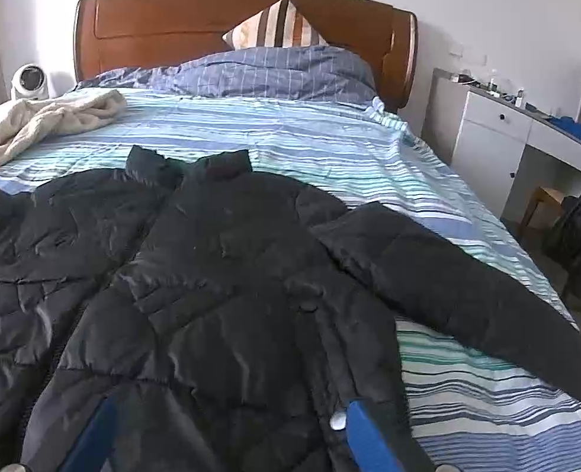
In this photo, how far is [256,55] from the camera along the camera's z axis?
1522 millimetres

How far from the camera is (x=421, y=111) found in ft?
6.442

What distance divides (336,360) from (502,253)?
0.501m

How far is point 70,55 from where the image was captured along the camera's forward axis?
1.671m

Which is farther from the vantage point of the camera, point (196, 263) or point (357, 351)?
point (196, 263)

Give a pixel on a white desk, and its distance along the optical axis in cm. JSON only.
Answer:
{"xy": [503, 127], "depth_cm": 155.5}

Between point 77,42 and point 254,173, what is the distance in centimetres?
173.7

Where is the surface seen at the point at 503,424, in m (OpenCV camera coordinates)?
(0.201, 0.155, 0.255)

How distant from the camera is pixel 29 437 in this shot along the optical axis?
14.4cm

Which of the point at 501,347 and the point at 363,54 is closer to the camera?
the point at 501,347

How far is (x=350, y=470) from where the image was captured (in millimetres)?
180

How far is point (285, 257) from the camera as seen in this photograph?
1.285 ft

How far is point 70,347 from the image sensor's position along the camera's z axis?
0.209 meters

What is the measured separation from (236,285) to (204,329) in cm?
6.5

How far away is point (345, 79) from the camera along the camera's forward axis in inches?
59.49

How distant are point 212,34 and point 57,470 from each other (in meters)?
1.919

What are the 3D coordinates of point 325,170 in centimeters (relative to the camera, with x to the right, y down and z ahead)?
(7.4, -13.7, 74.5)
